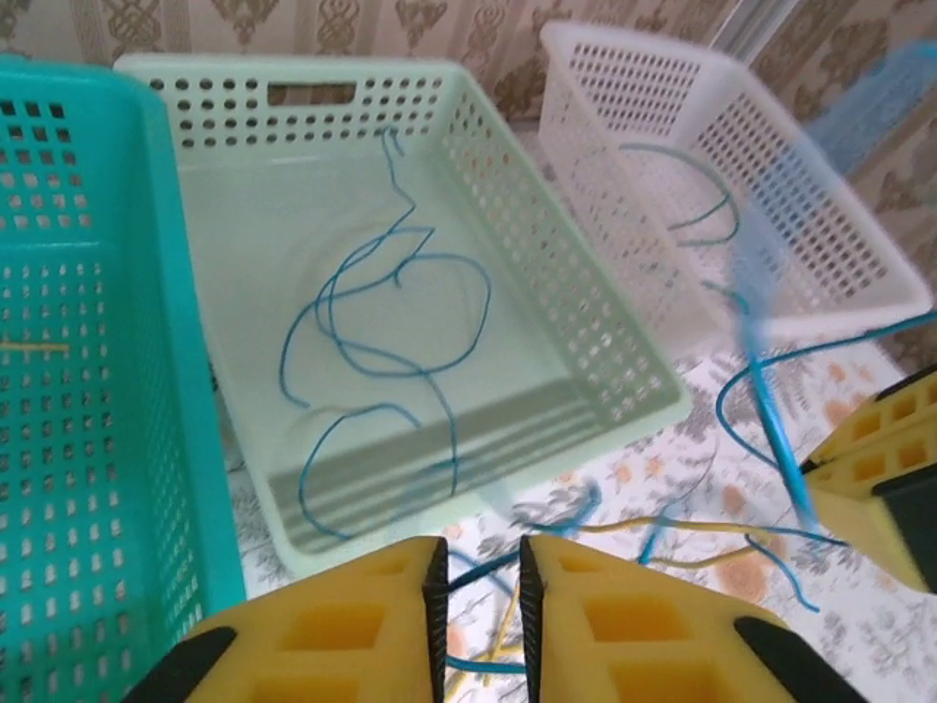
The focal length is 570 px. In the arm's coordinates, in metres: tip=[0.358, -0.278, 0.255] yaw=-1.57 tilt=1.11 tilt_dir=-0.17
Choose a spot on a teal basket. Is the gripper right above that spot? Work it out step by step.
Teal basket: at (119, 545)
Going straight down, the gripper lands at: (322, 697)
Offset right in the image ≈ -0.109 m
Offset up in the image ≈ 0.061 m
Image right, in the arm's axes = (cos(yaw), sin(yaw)) = (cos(-1.57), sin(-1.57)) = (0.001, -1.000)
Image up, in the arm's axes = (-sin(yaw), cos(yaw)) = (1.000, 0.001)
Move = offset right * image right + offset up * image up = -0.109 * (0.001, -1.000) + 0.061 * (1.000, 0.001) = (0.061, 0.109) m
Target = tip + move = (0.358, -0.278) + (0.061, 0.109) = (0.419, -0.169) m
Length of the move = sqrt(0.061^2 + 0.109^2) = 0.125 m
Lined up (within 0.02 m)? 0.125 >= 0.02, so no
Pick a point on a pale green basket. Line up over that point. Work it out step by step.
Pale green basket: at (564, 381)
Going straight down, the gripper lands at: (322, 697)
Offset right in the image ≈ 0.147 m
Offset up in the image ≈ 0.208 m
Image right, in the arm's axes = (cos(yaw), sin(yaw)) = (cos(-1.57), sin(-1.57)) = (0.001, -1.000)
Image up, in the arm's axes = (-sin(yaw), cos(yaw)) = (1.000, 0.001)
Move = offset right * image right + offset up * image up = 0.147 * (0.001, -1.000) + 0.208 * (1.000, 0.001) = (0.208, -0.147) m
Target = tip + move = (0.358, -0.278) + (0.208, -0.147) = (0.566, -0.425) m
Length of the move = sqrt(0.208^2 + (-0.147)^2) = 0.255 m
Lined up already (within 0.02 m)? 0.255 >= 0.02, so no
